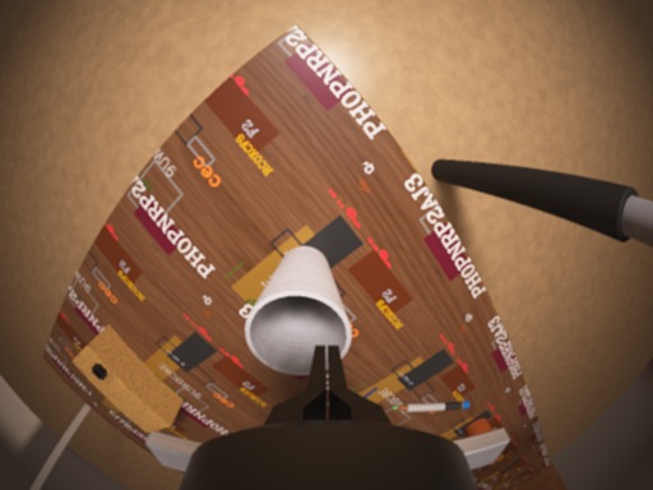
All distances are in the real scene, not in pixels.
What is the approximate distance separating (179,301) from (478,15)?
1.410 meters

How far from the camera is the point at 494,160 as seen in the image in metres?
0.973

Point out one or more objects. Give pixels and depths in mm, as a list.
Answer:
- cylinder (477, 428): 356 mm
- box (129, 382): 263 mm
- nut (100, 371): 234 mm
- marker (432, 406): 331 mm
- cup (296, 317): 228 mm

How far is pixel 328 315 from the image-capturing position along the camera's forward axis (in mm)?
215

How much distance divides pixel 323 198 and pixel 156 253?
0.608ft

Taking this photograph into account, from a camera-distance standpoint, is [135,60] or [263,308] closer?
[263,308]

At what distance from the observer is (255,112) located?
22.0cm

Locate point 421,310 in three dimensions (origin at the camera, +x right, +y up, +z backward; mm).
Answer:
(105, -72, -287)

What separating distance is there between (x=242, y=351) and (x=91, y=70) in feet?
4.698

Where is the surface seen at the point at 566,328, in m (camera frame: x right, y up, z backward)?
(1.610, -0.560, -1.303)

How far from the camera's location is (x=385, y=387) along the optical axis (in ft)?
1.060

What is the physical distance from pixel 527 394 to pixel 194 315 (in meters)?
0.560

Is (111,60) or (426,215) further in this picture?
(111,60)

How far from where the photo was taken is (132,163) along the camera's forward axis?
925 mm

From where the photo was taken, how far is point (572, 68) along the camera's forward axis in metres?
0.810

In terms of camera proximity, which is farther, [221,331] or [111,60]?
[111,60]

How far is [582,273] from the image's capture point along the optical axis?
3.858ft

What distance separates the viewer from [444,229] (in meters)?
0.259
